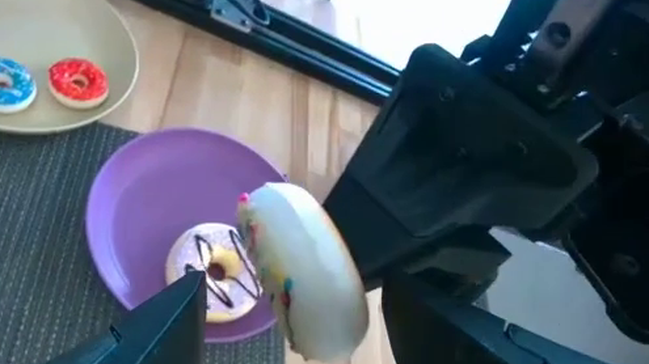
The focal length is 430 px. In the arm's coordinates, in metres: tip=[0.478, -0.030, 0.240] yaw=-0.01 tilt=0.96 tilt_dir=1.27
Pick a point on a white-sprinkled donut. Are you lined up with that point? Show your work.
White-sprinkled donut: pixel (306, 287)
Where the gripper would land, going straight down: (299, 300)
Error right in the image ≈ 0.000 m
Error up in the image ≈ 0.002 m
Image right, in the arm's axes = (cos(yaw), sin(yaw)) = (cos(-0.01), sin(-0.01)) = (1.000, -0.010)
Image up, in the arm's axes = (-sin(yaw), cos(yaw)) = (0.010, 1.000)
Move = error right · image right + error up · image up = 0.000 · (1.000, -0.010) + 0.002 · (0.010, 1.000) = (0.000, 0.002) m
Goal = tip + move = (0.478, -0.030) + (0.000, 0.002) = (0.478, -0.028) m
Length of the move = √(0.000² + 0.002²) = 0.002 m
Lined up (within 0.02 m)? 0.002 < 0.02, so yes
